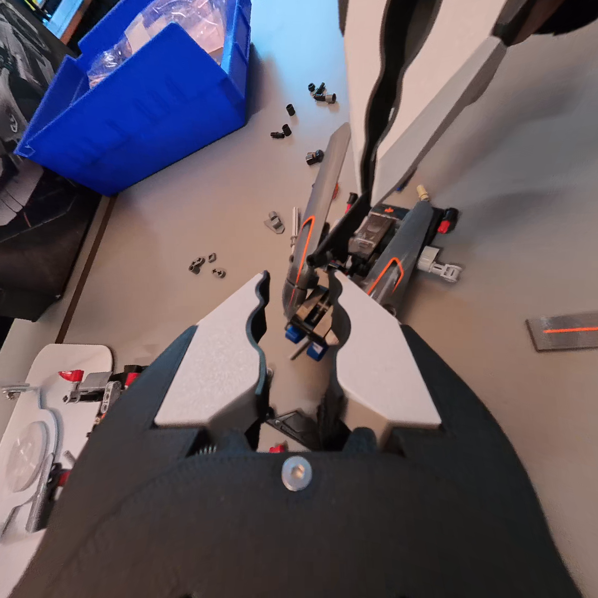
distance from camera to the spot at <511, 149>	160mm
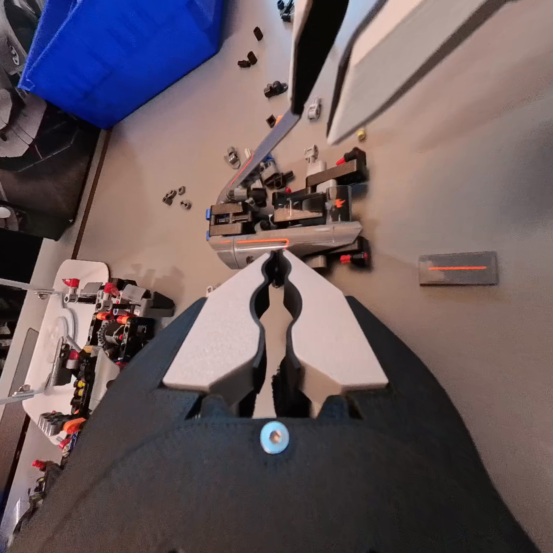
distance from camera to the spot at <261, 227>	165mm
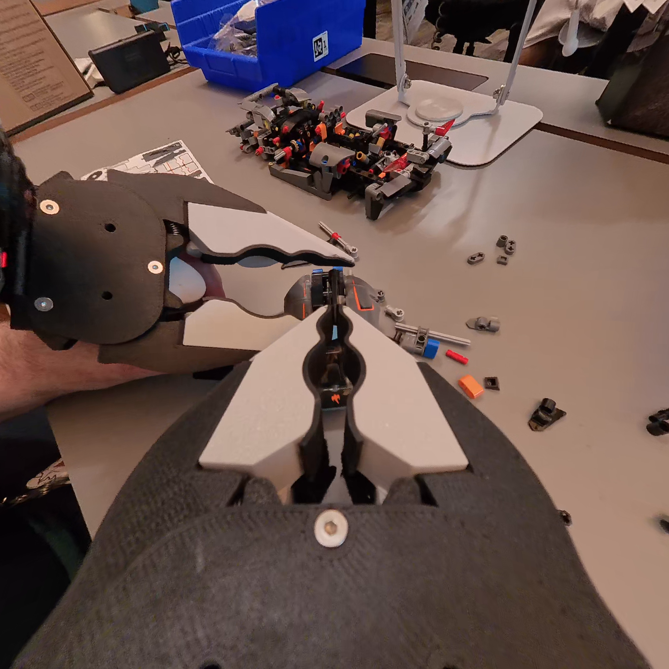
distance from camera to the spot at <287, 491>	171mm
